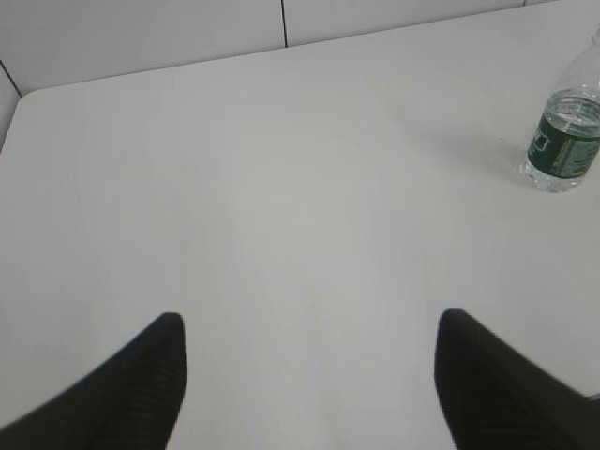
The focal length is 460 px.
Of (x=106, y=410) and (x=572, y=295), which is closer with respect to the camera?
(x=106, y=410)

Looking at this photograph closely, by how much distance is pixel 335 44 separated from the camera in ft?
2.333

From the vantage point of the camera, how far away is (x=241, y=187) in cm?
52.4

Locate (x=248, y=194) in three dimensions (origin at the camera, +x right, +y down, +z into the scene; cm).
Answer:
(-5.7, -1.7, 51.6)

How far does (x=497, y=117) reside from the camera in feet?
1.863

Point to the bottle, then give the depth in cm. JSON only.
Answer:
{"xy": [565, 141], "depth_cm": 43.5}

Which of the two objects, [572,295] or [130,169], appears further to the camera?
[130,169]

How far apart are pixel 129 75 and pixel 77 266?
0.348m

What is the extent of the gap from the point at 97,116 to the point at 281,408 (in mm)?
474

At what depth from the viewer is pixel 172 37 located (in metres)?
0.677

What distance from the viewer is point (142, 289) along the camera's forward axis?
444mm

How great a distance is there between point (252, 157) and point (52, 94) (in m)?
0.345

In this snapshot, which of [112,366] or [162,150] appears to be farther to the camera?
[162,150]

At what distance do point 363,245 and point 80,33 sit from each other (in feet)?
1.645

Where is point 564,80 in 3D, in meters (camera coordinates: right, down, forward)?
(0.246, -0.120, 0.432)

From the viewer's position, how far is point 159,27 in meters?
0.663

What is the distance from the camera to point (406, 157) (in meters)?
0.534

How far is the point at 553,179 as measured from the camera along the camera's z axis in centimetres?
47.0
